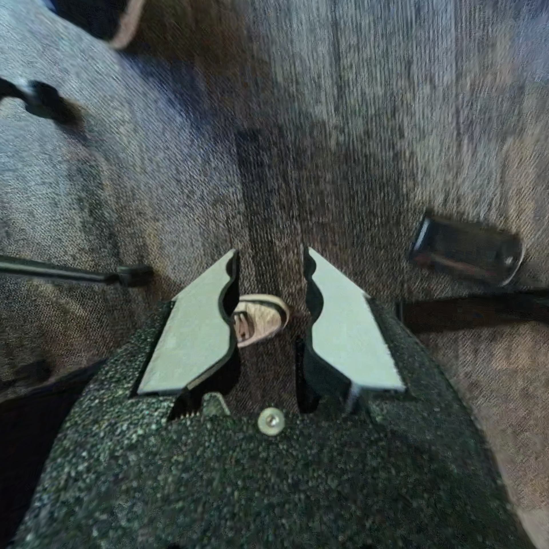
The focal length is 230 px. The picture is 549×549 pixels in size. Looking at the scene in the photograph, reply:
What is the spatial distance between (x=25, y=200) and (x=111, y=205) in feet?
0.68

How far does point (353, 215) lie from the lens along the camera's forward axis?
0.49 metres

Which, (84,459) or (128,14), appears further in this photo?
(128,14)

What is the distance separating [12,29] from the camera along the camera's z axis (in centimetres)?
47.5

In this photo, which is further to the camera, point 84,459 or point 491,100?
point 491,100

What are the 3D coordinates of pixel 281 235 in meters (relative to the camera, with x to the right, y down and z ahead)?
(0.016, -0.087, 0.512)

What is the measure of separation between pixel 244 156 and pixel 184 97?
0.557 ft

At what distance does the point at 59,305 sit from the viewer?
573mm

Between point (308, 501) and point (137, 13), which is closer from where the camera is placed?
point (308, 501)

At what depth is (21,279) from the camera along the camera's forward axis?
566 mm

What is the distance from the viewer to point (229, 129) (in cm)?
48.3

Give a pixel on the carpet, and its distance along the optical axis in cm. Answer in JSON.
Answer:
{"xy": [356, 119], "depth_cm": 46.5}

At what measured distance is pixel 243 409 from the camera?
0.59 metres

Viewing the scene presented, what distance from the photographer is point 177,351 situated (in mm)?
72

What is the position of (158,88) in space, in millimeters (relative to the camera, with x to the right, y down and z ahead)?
(-241, -386, 479)

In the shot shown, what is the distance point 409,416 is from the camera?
0.06m

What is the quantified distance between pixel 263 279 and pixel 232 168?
251 millimetres

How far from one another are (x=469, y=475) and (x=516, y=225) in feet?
2.12
